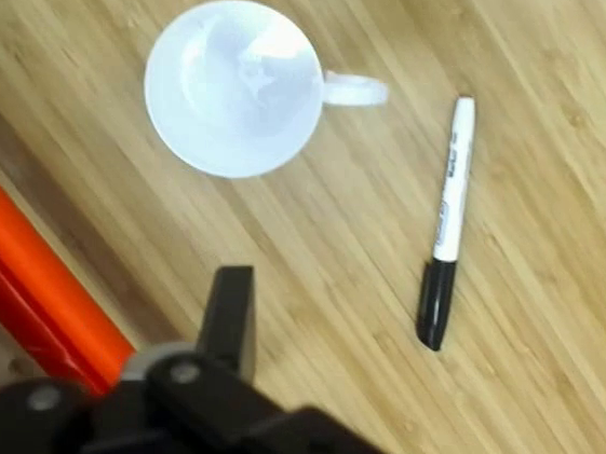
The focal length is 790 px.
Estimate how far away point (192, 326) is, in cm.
43.6
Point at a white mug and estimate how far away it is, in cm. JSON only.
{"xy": [238, 85], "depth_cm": 32.6}
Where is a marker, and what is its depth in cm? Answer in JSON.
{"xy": [435, 299], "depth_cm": 42.6}
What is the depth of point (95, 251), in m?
0.424
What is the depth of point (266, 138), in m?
0.328
